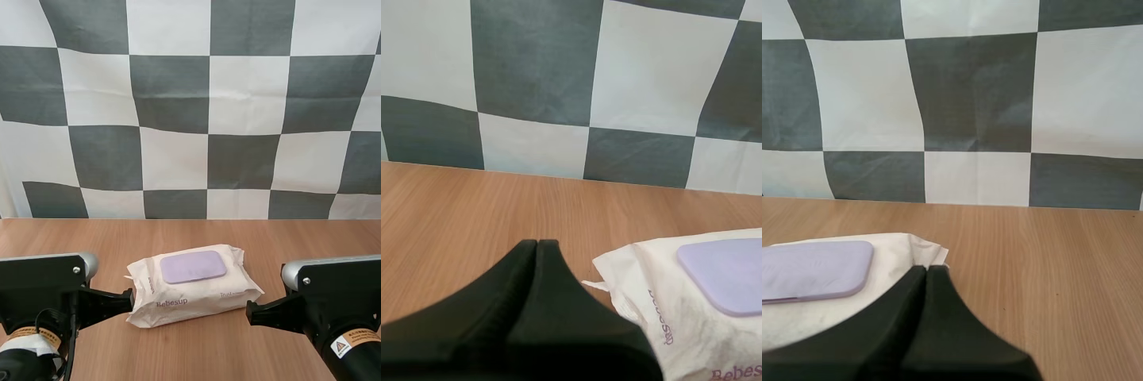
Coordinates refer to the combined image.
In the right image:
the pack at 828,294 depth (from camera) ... 214 mm
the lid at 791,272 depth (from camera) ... 232 mm
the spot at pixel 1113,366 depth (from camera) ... 231 mm
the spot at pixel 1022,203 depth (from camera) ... 461 mm
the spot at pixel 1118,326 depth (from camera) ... 264 mm
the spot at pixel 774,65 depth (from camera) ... 438 mm
